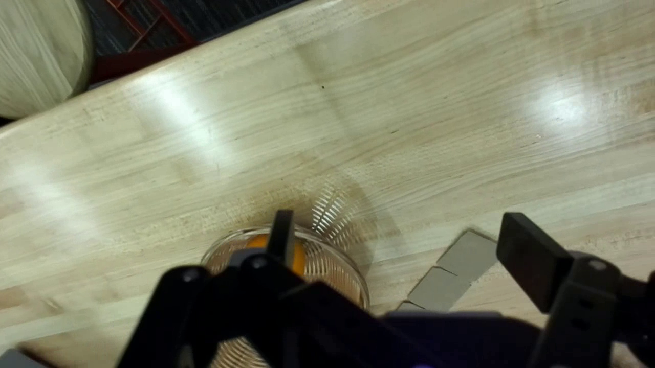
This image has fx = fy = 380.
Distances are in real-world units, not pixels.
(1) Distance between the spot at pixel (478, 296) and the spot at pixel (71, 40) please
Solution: 70.3 cm
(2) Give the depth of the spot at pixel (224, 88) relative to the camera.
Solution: 29.9 cm
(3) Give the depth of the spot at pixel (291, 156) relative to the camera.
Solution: 32.1 cm
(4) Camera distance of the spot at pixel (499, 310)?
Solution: 37.4 cm
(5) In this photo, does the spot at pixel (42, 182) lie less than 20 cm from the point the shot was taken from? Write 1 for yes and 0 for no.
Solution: 0
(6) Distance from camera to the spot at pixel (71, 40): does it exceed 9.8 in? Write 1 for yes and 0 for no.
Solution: 1
